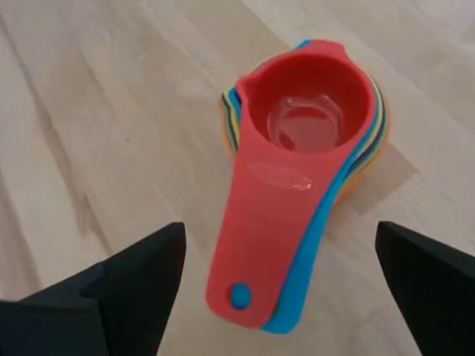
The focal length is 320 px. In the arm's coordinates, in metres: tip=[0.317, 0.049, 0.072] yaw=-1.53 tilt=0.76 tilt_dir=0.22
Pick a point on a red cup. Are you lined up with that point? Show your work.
Red cup: at (312, 103)
Spot straight below the gripper: (283, 245)
Gap right in the image ≈ 0.017 m
Gap up in the image ≈ 0.078 m
Image right, in the arm's axes = (cos(yaw), sin(yaw)) = (cos(-1.53), sin(-1.53)) = (0.041, -0.999)
Image up, in the arm's axes = (-sin(yaw), cos(yaw)) = (0.999, 0.041)
Move = gap right · image right + gap up · image up = 0.017 · (0.041, -0.999) + 0.078 · (0.999, 0.041) = (0.079, -0.014) m
Target = tip + move = (0.317, 0.049) + (0.079, -0.014) = (0.396, 0.035) m
Length of the move = √(0.079² + (-0.014)²) = 0.080 m
Lined up (within 0.02 m)? 0.080 ≥ 0.02, so no
